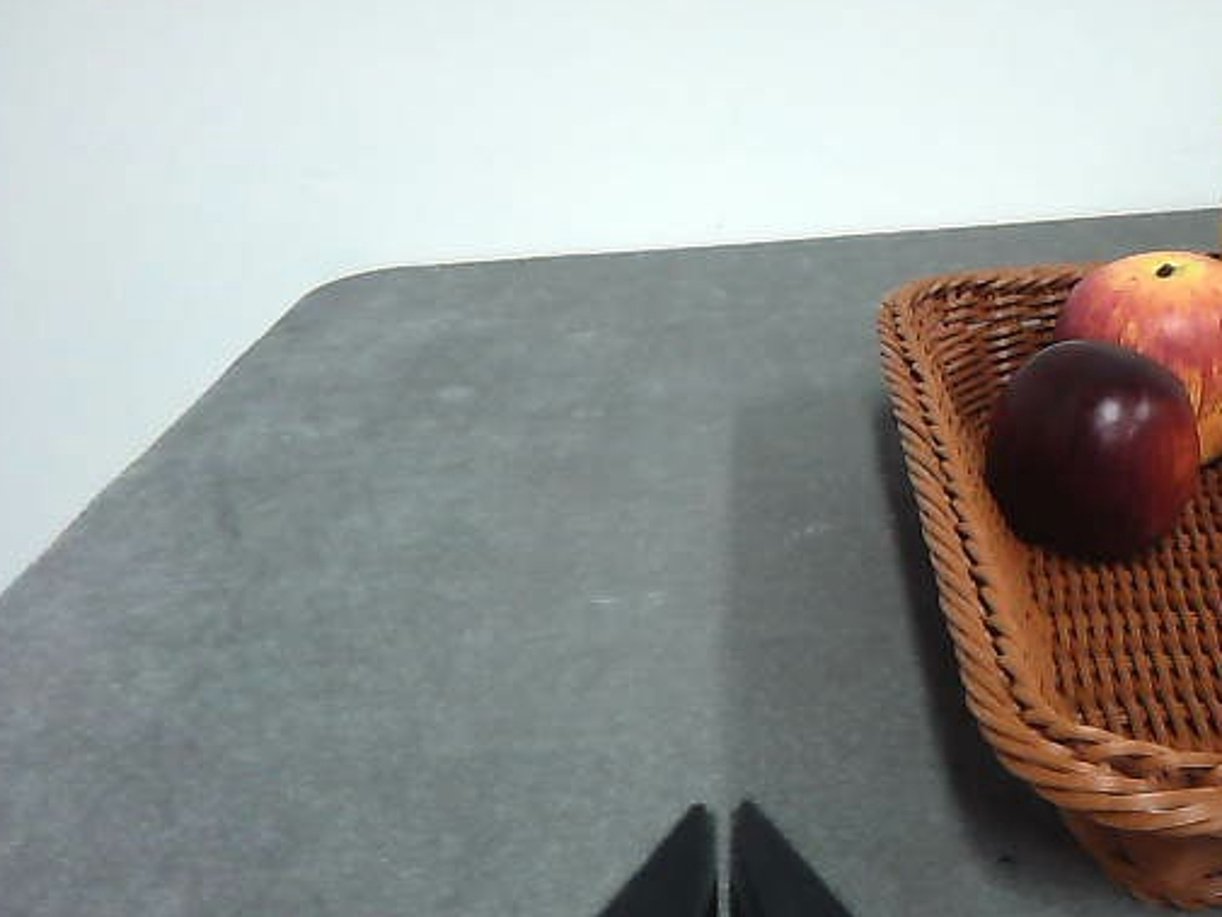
[request] Looking at the dark red-purple fruit, how wide is it, in millimetres?
[reply] 62 mm
[request] At what distance from the camera does the red apple @ (1177, 306) appear, in millimetres?
[reply] 357 mm
